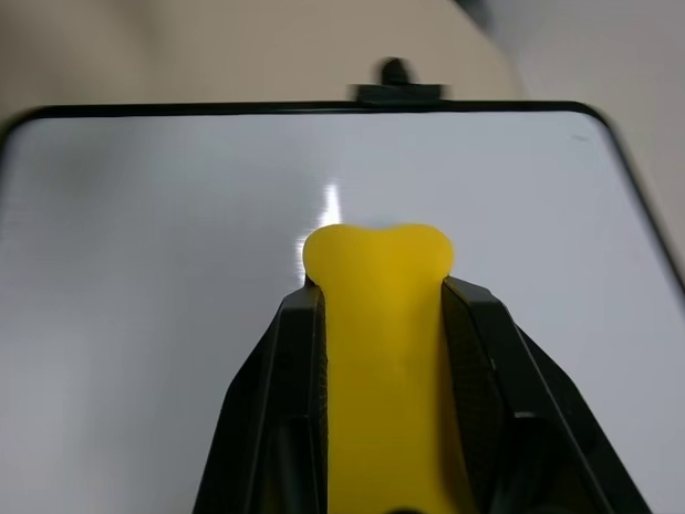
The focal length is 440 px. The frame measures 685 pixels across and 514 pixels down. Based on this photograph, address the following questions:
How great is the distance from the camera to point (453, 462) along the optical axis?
80mm

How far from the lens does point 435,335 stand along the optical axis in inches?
3.66

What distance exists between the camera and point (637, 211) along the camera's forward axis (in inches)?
6.07

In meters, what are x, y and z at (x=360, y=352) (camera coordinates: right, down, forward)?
(0.004, 0.020, 0.091)

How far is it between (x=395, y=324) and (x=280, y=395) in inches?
1.46

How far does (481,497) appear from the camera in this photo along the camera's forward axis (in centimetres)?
7.0

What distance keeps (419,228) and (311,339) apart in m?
0.047

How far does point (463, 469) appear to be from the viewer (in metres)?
0.079

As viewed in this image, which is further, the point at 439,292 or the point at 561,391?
the point at 439,292

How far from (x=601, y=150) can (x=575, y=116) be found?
1.7cm

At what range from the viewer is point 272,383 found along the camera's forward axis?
6.5 cm

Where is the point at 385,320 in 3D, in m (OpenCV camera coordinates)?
(0.009, 0.014, 0.094)

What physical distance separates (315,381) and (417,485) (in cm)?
3.1

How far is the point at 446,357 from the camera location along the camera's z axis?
0.090 meters

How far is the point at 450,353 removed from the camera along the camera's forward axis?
0.089 meters

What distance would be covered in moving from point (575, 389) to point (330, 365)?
0.045 m

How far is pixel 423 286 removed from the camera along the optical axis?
99 mm

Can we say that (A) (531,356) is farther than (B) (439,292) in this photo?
No

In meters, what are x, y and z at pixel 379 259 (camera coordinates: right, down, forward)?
(0.008, 0.001, 0.102)

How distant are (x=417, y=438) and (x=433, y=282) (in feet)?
0.112
